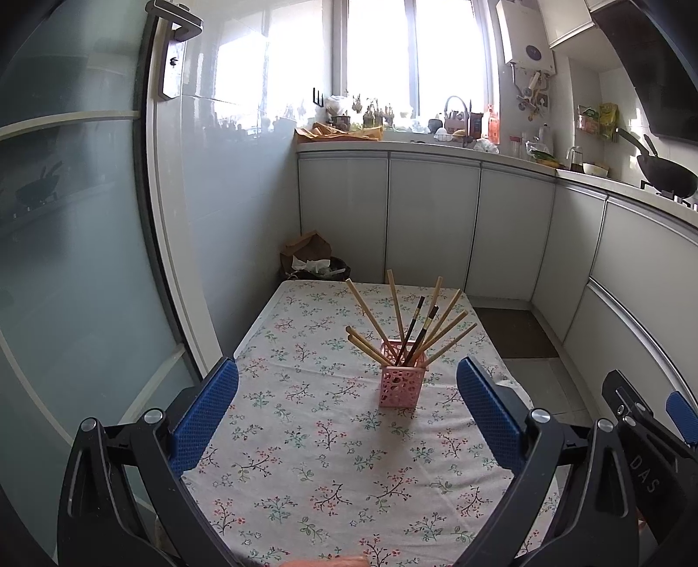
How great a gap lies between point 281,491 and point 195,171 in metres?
0.62

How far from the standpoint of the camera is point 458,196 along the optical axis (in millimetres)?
1024

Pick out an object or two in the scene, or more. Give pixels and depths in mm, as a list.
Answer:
- holder (400, 384): 405 mm
- matt cloth (306, 436): 373 mm

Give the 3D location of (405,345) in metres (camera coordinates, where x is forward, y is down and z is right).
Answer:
(0.443, 0.101, 0.096)

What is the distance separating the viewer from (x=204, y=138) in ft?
1.60

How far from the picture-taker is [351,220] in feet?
3.78

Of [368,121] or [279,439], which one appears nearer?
[279,439]

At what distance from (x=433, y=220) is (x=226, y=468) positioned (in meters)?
1.11

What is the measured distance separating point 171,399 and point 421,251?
1079 mm

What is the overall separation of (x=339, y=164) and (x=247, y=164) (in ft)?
1.53

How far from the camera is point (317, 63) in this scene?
1104mm

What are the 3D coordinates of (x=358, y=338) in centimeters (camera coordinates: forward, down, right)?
(33.3, 6.5, 1.2)

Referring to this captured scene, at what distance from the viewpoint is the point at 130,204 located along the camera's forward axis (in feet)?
0.81

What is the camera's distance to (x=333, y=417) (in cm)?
41.3

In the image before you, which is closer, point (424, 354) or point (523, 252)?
point (424, 354)

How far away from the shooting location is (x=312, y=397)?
1.483 ft

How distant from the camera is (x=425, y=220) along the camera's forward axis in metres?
1.10

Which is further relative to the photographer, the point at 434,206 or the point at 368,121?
the point at 368,121
